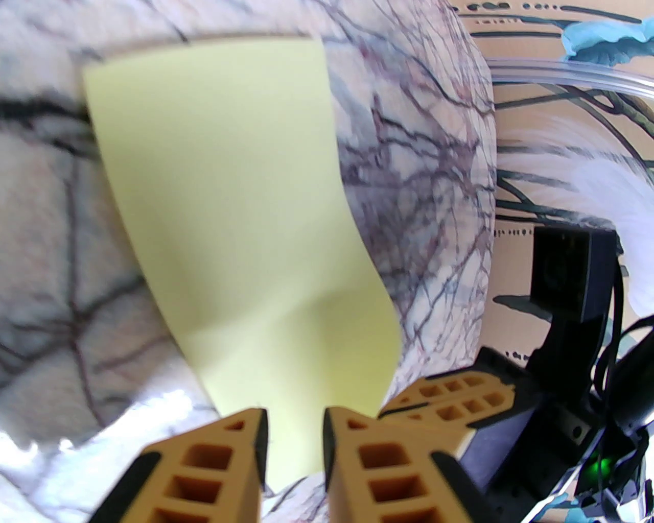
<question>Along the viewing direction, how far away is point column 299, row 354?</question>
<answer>About 0.146 meters.</answer>
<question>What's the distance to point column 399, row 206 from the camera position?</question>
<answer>That's 0.201 meters.</answer>
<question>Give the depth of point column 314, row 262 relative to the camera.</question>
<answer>I'd say 0.145 meters.</answer>
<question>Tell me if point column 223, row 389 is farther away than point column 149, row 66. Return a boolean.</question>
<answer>True</answer>
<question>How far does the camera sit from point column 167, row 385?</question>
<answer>Looks like 0.099 meters.</answer>
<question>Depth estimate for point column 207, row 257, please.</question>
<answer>The depth is 0.106 meters.</answer>
